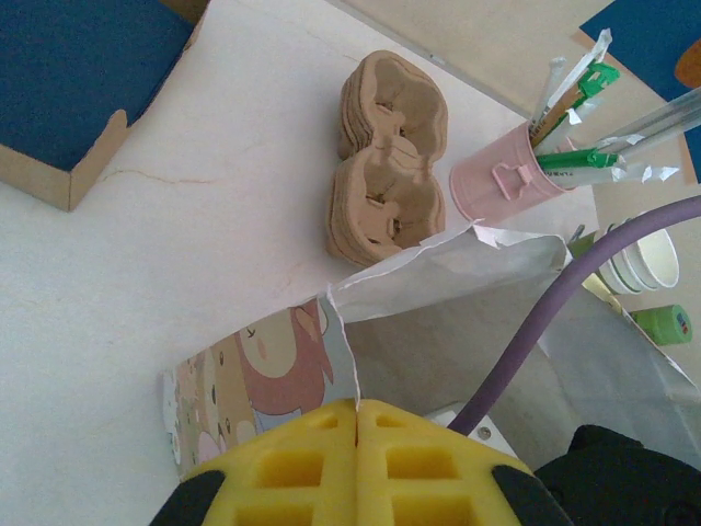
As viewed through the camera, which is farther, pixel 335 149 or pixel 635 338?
pixel 335 149

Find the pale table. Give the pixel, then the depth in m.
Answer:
(164,285), 0.320 m

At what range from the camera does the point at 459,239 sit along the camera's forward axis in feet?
0.379

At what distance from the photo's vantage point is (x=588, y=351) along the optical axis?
0.538 feet

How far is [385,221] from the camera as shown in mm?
413

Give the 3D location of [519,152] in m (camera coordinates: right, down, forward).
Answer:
(0.177, -0.115, 0.451)

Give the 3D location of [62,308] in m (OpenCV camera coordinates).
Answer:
(-0.190, 0.030, 0.281)

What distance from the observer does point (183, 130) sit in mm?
362

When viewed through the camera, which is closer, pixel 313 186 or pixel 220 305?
pixel 220 305

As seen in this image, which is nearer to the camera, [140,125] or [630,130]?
[140,125]

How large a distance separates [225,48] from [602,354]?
406mm

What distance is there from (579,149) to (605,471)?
0.363m

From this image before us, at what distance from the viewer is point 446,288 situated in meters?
0.143

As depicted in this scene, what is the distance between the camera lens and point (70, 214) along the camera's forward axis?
11.77 inches

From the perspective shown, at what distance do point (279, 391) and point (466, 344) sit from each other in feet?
0.331

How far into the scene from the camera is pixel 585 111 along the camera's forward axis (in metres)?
0.375

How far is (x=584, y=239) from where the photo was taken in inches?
20.44

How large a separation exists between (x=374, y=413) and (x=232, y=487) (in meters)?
0.032
